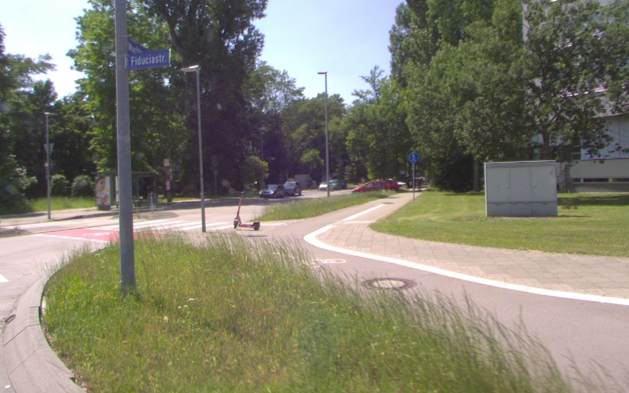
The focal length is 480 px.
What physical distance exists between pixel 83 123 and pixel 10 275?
49.9m

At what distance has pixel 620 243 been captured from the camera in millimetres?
9087

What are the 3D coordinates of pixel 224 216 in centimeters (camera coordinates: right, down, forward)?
(-444, 93, 2332)

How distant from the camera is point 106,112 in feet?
133

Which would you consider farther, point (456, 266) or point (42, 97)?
point (42, 97)

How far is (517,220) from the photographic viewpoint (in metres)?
13.8

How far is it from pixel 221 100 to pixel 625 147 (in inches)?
1326

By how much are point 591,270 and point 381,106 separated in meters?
48.7

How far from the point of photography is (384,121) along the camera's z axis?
173 ft

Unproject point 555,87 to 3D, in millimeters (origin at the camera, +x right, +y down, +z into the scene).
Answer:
(11462, -5004, 22878)

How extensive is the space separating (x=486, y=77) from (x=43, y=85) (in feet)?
141

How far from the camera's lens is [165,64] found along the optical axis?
580 cm

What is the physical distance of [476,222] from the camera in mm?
14208

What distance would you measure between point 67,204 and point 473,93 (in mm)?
26717

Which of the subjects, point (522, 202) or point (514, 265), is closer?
point (514, 265)

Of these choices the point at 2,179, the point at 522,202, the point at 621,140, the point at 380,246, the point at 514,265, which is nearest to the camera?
the point at 514,265

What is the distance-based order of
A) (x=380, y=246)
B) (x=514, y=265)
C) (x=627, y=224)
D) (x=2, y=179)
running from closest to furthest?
(x=514, y=265), (x=380, y=246), (x=627, y=224), (x=2, y=179)

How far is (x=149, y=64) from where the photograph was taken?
590 cm

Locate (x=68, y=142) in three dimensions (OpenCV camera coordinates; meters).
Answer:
(-24.88, -5.23, 47.13)

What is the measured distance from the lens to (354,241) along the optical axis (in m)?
11.1

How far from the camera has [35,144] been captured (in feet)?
146

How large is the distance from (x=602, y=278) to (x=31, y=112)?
54254mm
